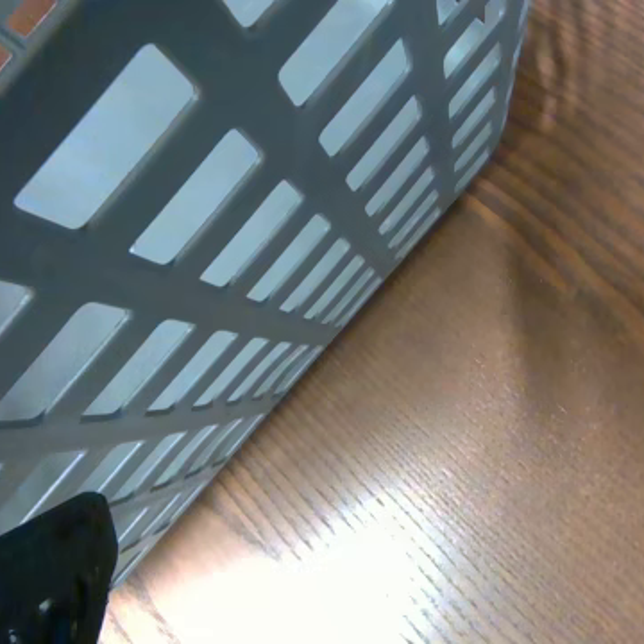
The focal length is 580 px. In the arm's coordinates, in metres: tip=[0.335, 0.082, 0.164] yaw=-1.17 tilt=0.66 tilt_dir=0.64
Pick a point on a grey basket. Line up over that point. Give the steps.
Grey basket: pixel (310, 127)
Spot straight below the gripper: (453, 467)
Error right in the image ≈ -0.013 m
Error up in the image ≈ 0.070 m
Image right, in the arm's axes = (cos(yaw), sin(yaw)) = (cos(-1.17), sin(-1.17)) = (0.390, -0.921)
Image up, in the arm's axes = (-sin(yaw), cos(yaw)) = (0.921, 0.390)
Move = error right × image right + error up × image up = -0.013 × (0.390, -0.921) + 0.070 × (0.921, 0.390) = (0.059, 0.039) m
Goal = tip + move = (0.335, 0.082) + (0.059, 0.039) = (0.394, 0.121) m
Distance to move = √(0.059² + 0.039²) = 0.071 m
Already lined up (within 0.02 m)? 0.071 ≥ 0.02, so no
